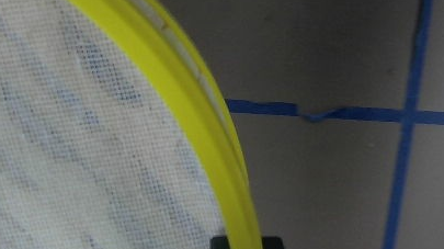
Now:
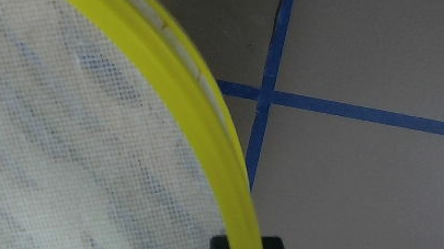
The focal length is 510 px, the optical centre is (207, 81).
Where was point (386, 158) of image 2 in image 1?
out of view
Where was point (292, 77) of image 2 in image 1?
[433, 96]
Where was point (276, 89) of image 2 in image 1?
[419, 109]
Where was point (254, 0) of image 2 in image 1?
[392, 27]
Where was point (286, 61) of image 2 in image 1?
[427, 82]
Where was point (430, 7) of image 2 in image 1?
out of view
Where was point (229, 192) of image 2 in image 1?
moved
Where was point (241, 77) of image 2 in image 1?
[384, 102]
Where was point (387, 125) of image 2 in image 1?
out of view
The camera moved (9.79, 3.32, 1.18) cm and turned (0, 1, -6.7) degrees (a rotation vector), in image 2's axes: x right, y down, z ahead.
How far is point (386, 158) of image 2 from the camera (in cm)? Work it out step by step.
Same point in image 1: out of view, so can't triangulate
Depth by eye ≈ 38.3 cm
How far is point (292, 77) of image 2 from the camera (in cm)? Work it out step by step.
Same point in image 1: (433, 96)
Lens distortion: small
Without the rotation = (433, 96) rotated by (0, -1, 6.7) degrees = (419, 121)
Shift in x = 419 − 292 = 127 px
Pixels from centre = 419 − 207 = 212 px
Depth = (focal length × move right − pixels from centre × move ahead) / shift = (510 × 9.79 − 212 × 1.18) / 127 = (4992.9 − 250.16) / 127 = 4742.74 / 127 = 37.3 cm
